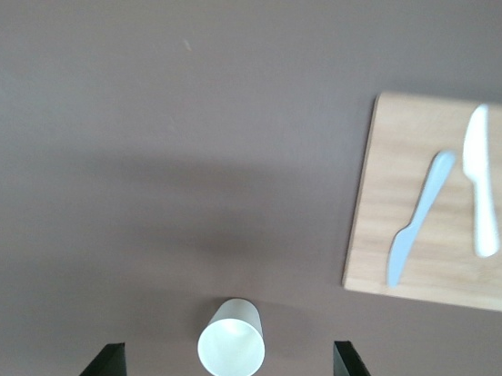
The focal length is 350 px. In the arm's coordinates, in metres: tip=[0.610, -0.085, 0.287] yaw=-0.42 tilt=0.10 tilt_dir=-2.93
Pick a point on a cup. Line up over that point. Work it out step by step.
Cup: at (231, 345)
Spot straight below the gripper: (261, 226)
Offset right in the picture ≈ -0.040 m
Offset up in the picture ≈ -0.157 m
Picture right, in the arm's axes = (cos(yaw), sin(yaw)) = (cos(-0.42), sin(-0.42)) = (0.913, -0.408)
Picture up, in the arm's axes = (-sin(yaw), cos(yaw)) = (0.408, 0.913)
Move = offset right × picture right + offset up × picture up = -0.040 × (0.913, -0.408) + (-0.157) × (0.408, 0.913) = (-0.101, -0.127) m
Goal = tip + move = (0.610, -0.085) + (-0.101, -0.127) = (0.509, -0.212) m
Length of the move = √((-0.101)² + (-0.127)²) = 0.162 m
Lined up to begin with (within 0.02 m)? 0.162 ≥ 0.02, so no
